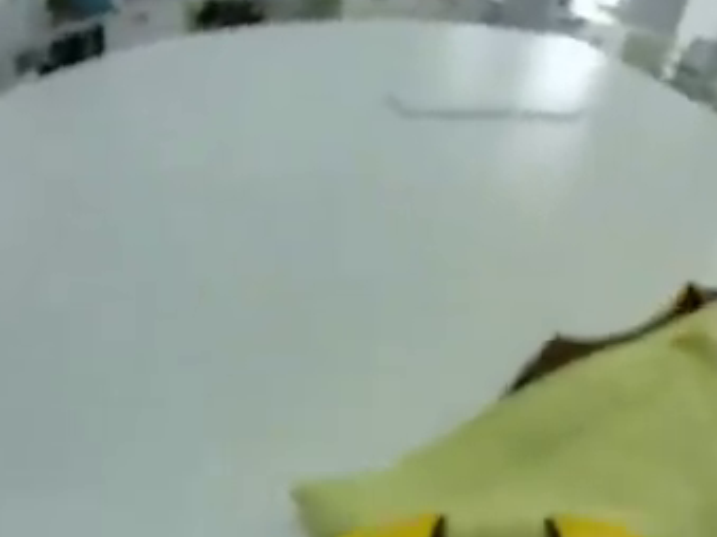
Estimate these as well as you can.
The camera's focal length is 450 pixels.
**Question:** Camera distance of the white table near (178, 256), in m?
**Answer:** about 0.252 m

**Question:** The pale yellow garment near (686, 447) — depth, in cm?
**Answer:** about 14.4 cm

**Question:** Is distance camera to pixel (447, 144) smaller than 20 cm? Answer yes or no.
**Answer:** no

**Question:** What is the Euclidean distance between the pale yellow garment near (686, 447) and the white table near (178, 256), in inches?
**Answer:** about 11.0 in

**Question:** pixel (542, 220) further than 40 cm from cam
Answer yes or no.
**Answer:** no

